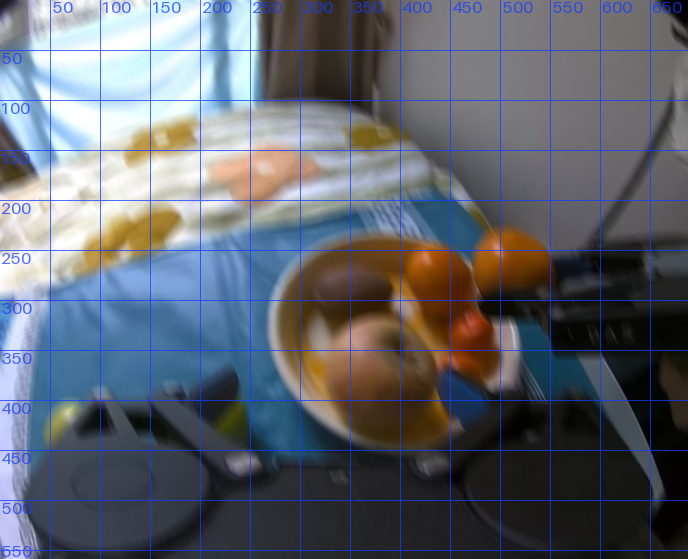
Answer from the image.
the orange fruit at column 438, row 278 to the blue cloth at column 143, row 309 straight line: 27.0 centimetres
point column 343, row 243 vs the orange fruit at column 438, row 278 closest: the orange fruit at column 438, row 278
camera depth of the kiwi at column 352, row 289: 25.0 centimetres
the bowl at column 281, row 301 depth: 24.3 centimetres
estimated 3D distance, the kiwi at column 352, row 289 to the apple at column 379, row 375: 9.5 centimetres
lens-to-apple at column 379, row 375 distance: 16.8 centimetres
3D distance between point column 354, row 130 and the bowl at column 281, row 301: 92.1 centimetres
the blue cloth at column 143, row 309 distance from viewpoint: 26.7 centimetres
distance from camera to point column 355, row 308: 24.9 centimetres
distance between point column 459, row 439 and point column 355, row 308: 18.2 centimetres
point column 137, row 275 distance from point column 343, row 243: 22.0 centimetres
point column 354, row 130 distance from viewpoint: 96.7 centimetres
